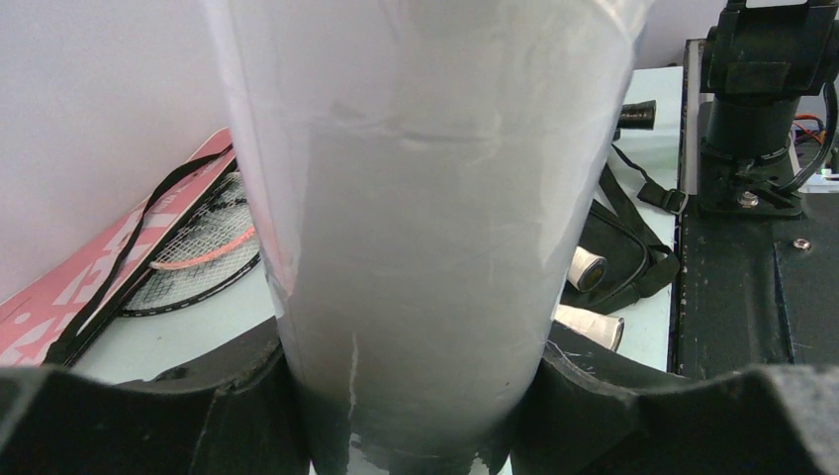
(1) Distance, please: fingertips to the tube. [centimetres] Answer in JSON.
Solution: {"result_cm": 10.5}
